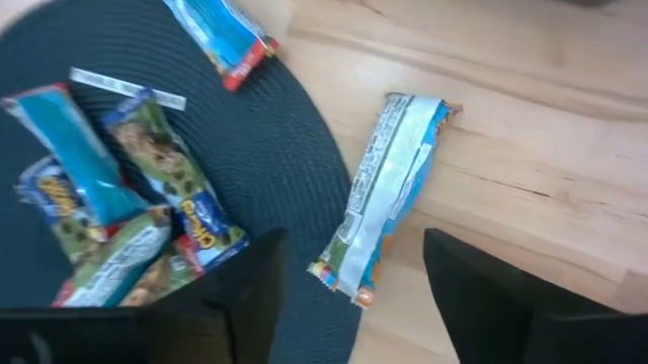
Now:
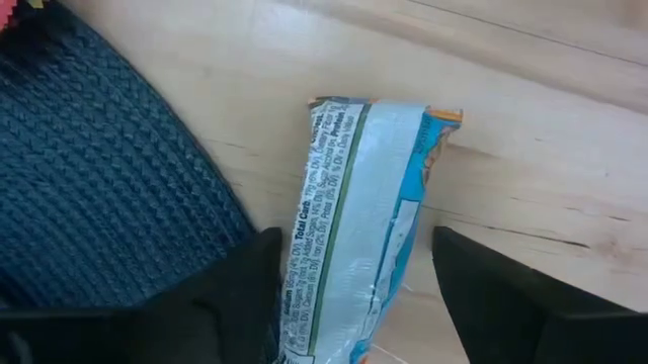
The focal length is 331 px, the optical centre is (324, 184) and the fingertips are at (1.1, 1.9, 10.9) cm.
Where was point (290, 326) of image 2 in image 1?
[354, 197]
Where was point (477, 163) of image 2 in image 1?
[474, 139]
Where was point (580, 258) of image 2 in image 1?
[545, 204]
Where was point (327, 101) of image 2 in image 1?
[393, 94]
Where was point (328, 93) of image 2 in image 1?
[393, 94]
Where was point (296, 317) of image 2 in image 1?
[358, 193]
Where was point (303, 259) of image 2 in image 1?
[368, 164]
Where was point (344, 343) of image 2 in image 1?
[380, 214]
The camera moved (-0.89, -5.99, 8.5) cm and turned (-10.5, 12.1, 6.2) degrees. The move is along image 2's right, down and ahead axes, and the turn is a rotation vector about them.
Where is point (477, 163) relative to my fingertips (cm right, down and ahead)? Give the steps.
In image 1: (474, 139)
Lens distortion: small
Corrected for the turn = (474, 139) rotated by (10.5, -12.1, -6.2) degrees = (392, 68)
Parallax in y = 68 − 163 = -95 px
Pixels from centre = 68 − 184 = -116 px
Depth = (focal length × move down − pixels from centre × move ahead) ÷ parallax = (331 × (-5.99) − (-116) × 8.5) ÷ (-95) = (-1982.69 − (-986)) ÷ (-95) = -996.69 ÷ (-95) = 10.5 cm
Right of the camera = (x − centre x) × depth ÷ focal length = (477 − 324) × 10.5 ÷ 331 = 4.9 cm
Down from the camera = (y − centre y) × depth ÷ focal length = (163 − 184) × 10.5 ÷ 331 = -0.7 cm
Offset = (right, down, depth) − fingertips = (4.9, -0.7, 10.5) − (1.1, 1.9, 10.9) = (3.8, -2.6, -0.4) cm
Is that point where the fingertips would close? no
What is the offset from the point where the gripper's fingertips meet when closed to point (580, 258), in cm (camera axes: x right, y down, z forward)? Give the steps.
In image 1: (545, 204)
Lens distortion: small
Corrected for the turn = (545, 204) rotated by (10.5, -12.1, -6.2) degrees = (455, 126)
Parallax in y = 126 − 258 = -132 px
Pixels from centre = 126 − 184 = -58 px
Depth = (focal length × move down − pixels from centre × move ahead) ÷ parallax = (331 × (-5.99) − (-58) × 8.5) ÷ (-132) = (-1982.69 − (-493)) ÷ (-132) = -1489.69 ÷ (-132) = 11.3 cm
Right of the camera ≈ 8.9 cm
Down from the camera ≈ 2.6 cm
Offset = (right, down, depth) − fingertips = (8.9, 2.6, 11.3) − (1.1, 1.9, 10.9) = (7.8, 0.7, 0.4) cm
Is that point where the fingertips would close? no
